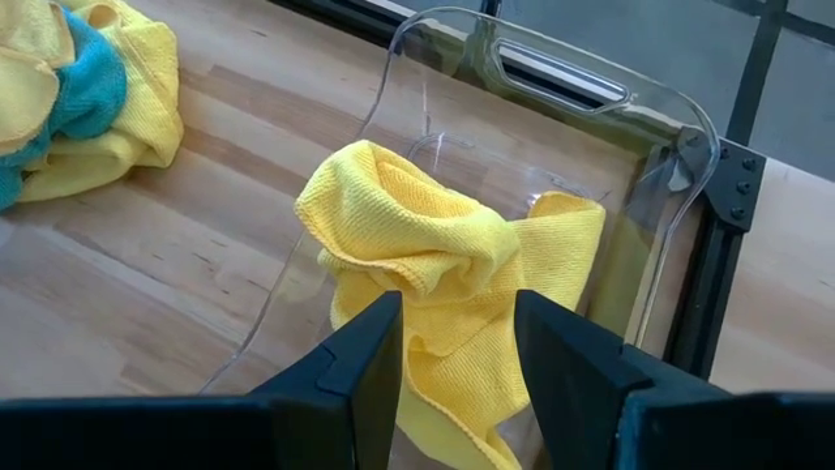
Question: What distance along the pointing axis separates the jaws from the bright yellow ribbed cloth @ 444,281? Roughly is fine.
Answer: 4 in from the fingertips.

